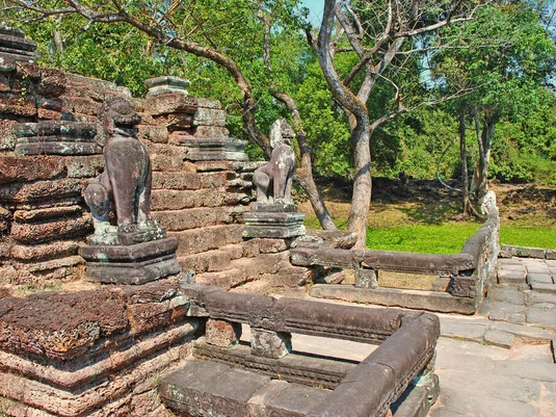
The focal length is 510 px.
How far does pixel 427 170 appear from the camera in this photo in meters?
24.7

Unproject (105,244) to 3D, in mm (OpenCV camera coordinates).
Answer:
(-1522, 321, 4506)

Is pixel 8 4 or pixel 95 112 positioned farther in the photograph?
pixel 8 4

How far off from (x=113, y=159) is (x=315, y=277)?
4.33m

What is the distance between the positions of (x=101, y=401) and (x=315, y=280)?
4723 mm

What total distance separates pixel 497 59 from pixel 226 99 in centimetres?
939

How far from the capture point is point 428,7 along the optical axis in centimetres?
1271

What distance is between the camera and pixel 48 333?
130 inches

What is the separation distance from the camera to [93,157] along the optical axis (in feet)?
16.6

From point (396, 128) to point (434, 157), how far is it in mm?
3476

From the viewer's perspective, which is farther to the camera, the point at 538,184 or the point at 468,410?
the point at 538,184

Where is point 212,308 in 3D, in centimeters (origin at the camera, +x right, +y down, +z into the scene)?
(-58, 88, 452)

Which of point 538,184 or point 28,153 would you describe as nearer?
point 28,153

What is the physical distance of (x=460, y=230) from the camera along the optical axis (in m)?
19.4

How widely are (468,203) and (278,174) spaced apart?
1614cm

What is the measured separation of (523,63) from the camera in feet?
55.8

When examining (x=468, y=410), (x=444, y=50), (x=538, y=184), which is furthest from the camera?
(x=538, y=184)

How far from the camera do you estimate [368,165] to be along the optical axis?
1392 cm

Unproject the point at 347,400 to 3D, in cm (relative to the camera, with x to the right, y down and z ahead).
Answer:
(37, 101, 272)

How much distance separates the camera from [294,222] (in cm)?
769

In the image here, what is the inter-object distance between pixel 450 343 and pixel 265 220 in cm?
307

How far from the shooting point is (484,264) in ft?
28.0

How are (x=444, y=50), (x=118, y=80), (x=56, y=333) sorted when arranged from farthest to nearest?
(x=444, y=50), (x=118, y=80), (x=56, y=333)
